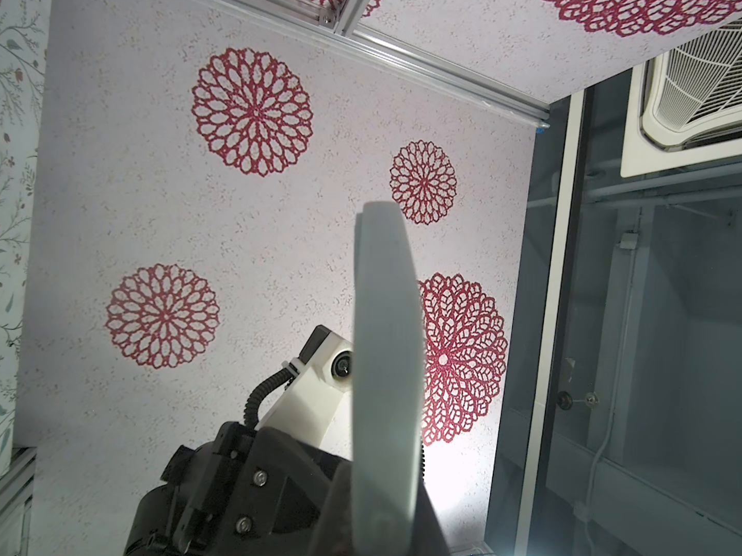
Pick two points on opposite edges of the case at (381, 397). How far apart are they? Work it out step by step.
Physical size ~ 1.3 cm
Endpoints: (352, 397), (424, 399)
Size in pixels = sqrt((424 - 352)**2 + (399 - 397)**2) = 72 px
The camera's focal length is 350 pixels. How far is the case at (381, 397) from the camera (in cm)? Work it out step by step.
Distance from the camera = focal length * physical size / size in pixels = 350 * 1.3 / 72 = 6.3 cm
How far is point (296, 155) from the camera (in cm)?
66.9
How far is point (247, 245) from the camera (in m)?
0.65
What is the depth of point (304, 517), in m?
0.20
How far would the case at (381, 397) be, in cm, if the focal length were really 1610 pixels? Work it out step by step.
Distance from the camera = focal length * physical size / size in pixels = 1610 * 1.3 / 72 = 29.1 cm
